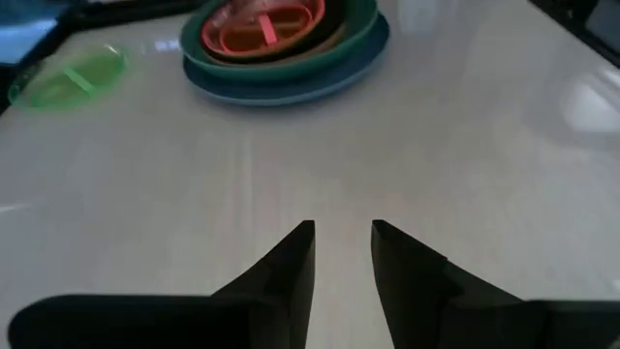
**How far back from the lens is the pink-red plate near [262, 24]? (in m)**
0.395 m.

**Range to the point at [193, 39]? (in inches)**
15.1 in.

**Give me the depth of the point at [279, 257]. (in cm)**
7.5 cm.

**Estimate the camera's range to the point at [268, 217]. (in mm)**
252 mm.

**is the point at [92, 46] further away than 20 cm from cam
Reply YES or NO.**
YES.

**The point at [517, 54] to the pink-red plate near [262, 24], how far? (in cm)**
30.2 cm.

